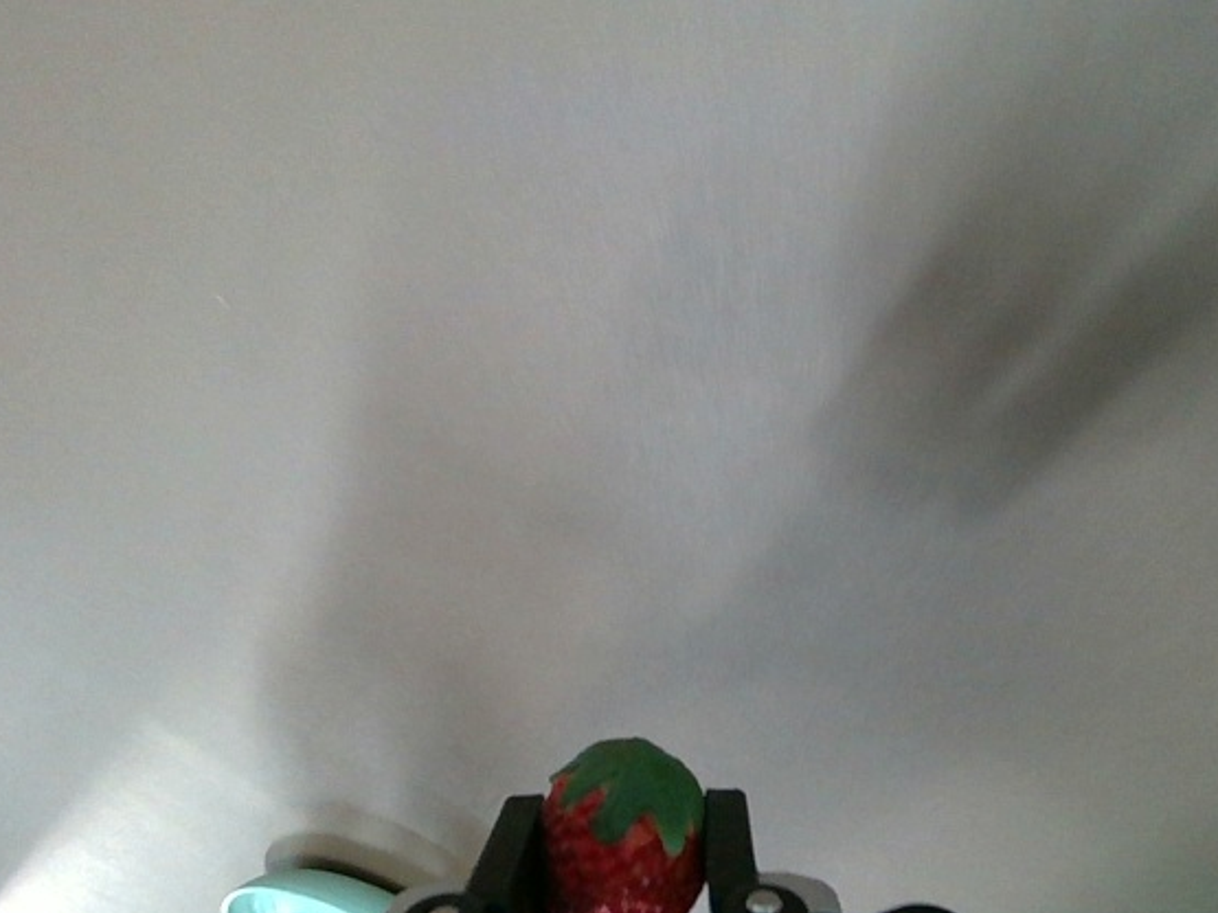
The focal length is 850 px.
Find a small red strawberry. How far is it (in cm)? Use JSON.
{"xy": [624, 808], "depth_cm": 14.0}
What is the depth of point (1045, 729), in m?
0.231
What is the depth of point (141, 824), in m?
0.505
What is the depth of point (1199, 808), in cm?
22.8
